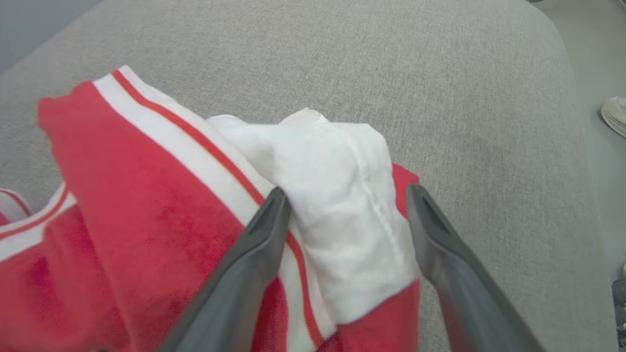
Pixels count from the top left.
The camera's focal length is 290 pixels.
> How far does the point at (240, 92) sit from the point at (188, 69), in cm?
Straight line: 5.0 centimeters.
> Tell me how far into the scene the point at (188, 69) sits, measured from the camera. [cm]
Somewhere near 22.4 centimeters.
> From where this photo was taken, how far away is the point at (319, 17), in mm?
That's 269 millimeters.
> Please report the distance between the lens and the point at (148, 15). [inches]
The depth is 10.8 inches.
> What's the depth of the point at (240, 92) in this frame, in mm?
About 209 millimeters.
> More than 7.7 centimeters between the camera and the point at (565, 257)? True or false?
true
